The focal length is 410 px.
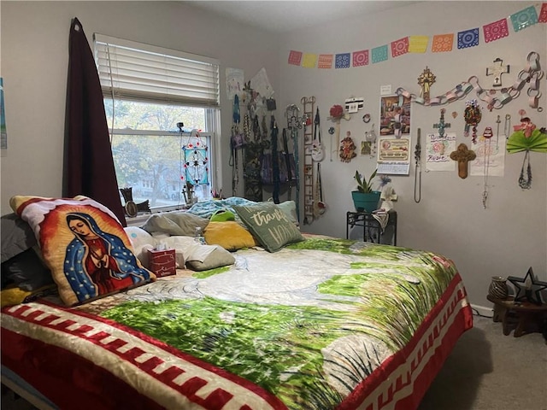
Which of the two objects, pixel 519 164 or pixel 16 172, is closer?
pixel 16 172

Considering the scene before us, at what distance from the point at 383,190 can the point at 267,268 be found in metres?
1.75

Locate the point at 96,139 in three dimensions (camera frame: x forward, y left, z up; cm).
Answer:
(260, 114, 42)

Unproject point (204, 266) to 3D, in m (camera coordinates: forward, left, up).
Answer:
(2.22, 0.38, -0.34)

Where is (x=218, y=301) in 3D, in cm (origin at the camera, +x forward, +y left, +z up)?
(172, 23, -41)

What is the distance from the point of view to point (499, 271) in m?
3.07

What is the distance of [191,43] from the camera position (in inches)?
128

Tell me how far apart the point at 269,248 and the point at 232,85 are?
1.71m

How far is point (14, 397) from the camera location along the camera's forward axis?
69.4 inches

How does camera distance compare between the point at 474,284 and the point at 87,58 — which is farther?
the point at 474,284

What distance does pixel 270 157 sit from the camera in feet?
12.9

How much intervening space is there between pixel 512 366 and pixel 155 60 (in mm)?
3137

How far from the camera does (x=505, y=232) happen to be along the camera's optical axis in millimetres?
3014

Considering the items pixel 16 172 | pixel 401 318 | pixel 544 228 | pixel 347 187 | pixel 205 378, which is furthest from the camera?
pixel 347 187

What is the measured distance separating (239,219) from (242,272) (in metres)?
0.71

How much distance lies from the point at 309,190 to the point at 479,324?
188cm

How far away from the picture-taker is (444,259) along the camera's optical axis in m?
2.43

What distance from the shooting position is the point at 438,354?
1.97 metres

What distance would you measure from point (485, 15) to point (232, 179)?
92.8 inches

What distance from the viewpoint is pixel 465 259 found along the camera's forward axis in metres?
3.22

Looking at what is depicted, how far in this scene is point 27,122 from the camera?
238cm

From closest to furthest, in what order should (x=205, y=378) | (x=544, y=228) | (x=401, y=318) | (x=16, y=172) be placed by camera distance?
(x=205, y=378), (x=401, y=318), (x=16, y=172), (x=544, y=228)
